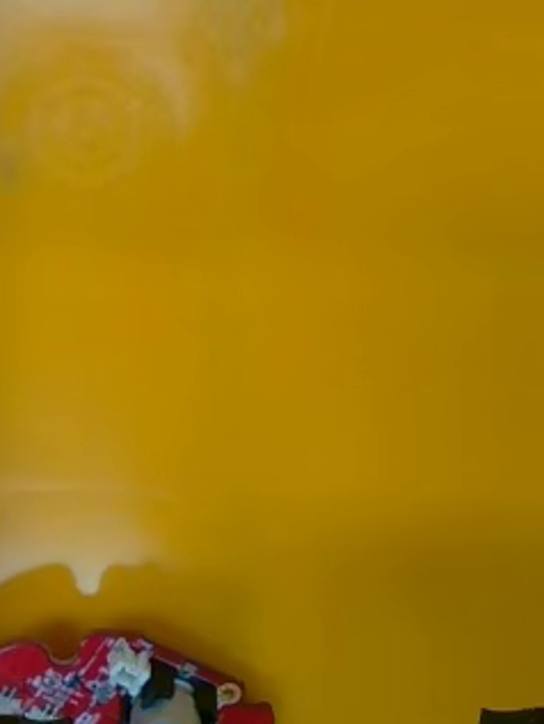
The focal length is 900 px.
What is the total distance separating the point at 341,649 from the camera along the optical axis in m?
0.216

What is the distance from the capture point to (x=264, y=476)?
0.202 m

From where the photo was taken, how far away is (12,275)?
0.187 meters

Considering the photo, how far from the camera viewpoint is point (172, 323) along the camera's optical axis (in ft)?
0.625

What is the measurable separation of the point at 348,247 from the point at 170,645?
10.3 cm

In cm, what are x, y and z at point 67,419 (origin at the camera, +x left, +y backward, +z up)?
(4.5, -19.7, -1.2)

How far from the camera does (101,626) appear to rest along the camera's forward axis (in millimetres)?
214

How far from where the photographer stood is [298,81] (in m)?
0.175

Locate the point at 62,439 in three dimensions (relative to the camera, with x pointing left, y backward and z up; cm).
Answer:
(4.6, -19.9, -1.7)

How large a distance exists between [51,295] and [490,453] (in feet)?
0.333

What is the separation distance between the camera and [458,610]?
0.213 m

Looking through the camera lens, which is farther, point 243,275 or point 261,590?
point 261,590

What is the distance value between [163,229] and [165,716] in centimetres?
10.2

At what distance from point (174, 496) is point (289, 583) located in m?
0.034

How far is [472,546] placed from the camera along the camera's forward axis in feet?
0.682

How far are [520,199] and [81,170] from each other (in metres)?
0.090

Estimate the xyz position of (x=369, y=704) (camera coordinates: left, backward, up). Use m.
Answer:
(-0.024, -0.221, -0.083)

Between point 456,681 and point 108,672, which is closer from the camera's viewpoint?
point 108,672

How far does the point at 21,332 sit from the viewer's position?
0.191 m

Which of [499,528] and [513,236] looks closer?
[513,236]

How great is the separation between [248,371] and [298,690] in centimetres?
8.2
